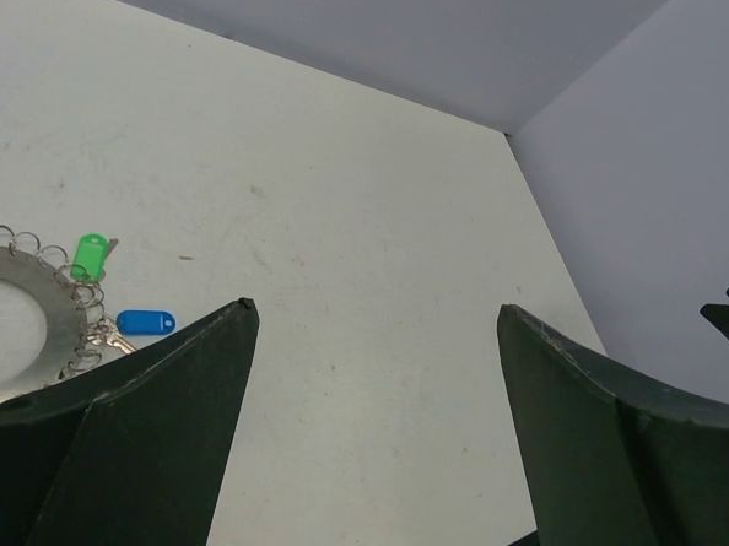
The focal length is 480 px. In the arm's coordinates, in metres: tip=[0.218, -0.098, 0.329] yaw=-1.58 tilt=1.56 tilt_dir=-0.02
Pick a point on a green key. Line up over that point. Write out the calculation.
Green key: pixel (93, 246)
Going straight down, the gripper lands at: (131, 492)
Gap right in the image ≈ -0.094 m
Gap up in the image ≈ 0.186 m
Image right, in the arm's axes = (cos(yaw), sin(yaw)) = (cos(-1.58), sin(-1.58)) = (-0.009, -1.000)
Image up, in the arm's axes = (-sin(yaw), cos(yaw)) = (1.000, -0.009)
Move = gap right · image right + gap up · image up = -0.094 · (-0.009, -1.000) + 0.186 · (1.000, -0.009) = (0.187, 0.092) m
Target = tip + move = (0.218, -0.098) + (0.187, 0.092) = (0.405, -0.006) m
Length of the move = √(0.187² + 0.092²) = 0.208 m
Lined up already (within 0.02 m)? 0.208 ≥ 0.02, so no
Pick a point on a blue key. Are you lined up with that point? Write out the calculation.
Blue key: pixel (135, 322)
Going straight down, the gripper lands at: (131, 492)
Gap right in the image ≈ -0.039 m
Gap up in the image ≈ 0.128 m
Image right, in the arm's axes = (cos(yaw), sin(yaw)) = (cos(-1.58), sin(-1.58)) = (-0.009, -1.000)
Image up, in the arm's axes = (-sin(yaw), cos(yaw)) = (1.000, -0.009)
Move = gap right · image right + gap up · image up = -0.039 · (-0.009, -1.000) + 0.128 · (1.000, -0.009) = (0.128, 0.038) m
Target = tip + move = (0.218, -0.098) + (0.128, 0.038) = (0.346, -0.060) m
Length of the move = √(0.128² + 0.038²) = 0.134 m
Lined up (within 0.02 m)? 0.134 ≥ 0.02, so no
